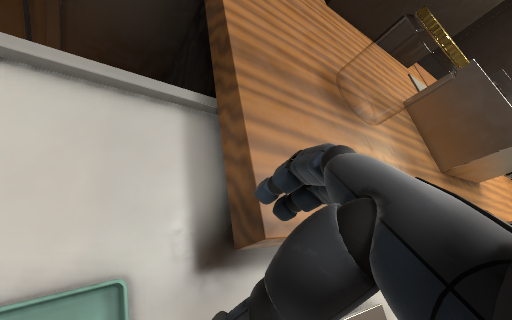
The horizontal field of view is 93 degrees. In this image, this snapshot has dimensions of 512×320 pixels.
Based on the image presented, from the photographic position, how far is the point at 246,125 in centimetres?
34.8

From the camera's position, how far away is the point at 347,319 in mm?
400

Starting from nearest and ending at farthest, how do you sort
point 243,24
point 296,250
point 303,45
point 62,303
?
point 296,250 < point 62,303 < point 243,24 < point 303,45

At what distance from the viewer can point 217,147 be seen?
430mm

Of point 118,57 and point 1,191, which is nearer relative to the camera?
point 1,191

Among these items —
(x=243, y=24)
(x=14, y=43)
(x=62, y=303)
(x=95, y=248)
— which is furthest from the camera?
(x=243, y=24)

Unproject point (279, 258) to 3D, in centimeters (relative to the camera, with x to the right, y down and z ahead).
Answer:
(0.8, 3.1, 7.7)

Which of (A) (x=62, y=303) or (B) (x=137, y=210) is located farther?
(B) (x=137, y=210)

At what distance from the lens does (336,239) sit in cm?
6.6

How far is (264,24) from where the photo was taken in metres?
0.54

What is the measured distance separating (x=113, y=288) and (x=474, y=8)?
158.3cm

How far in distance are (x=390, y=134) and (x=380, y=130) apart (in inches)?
2.18

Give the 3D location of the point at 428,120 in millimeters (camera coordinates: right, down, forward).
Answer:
(605, -139, 851)

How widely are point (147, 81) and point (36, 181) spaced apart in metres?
0.20

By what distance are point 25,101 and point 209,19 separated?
373 millimetres

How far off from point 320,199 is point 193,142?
11.61 inches

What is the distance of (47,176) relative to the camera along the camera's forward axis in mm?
269

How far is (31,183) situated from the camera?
25.9 cm

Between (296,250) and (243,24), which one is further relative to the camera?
(243,24)

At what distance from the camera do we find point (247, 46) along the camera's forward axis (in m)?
0.45

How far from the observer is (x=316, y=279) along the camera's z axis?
0.219ft

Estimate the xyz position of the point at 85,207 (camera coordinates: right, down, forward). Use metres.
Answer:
(-0.194, 0.054, 0.277)

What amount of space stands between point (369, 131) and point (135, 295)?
580 millimetres
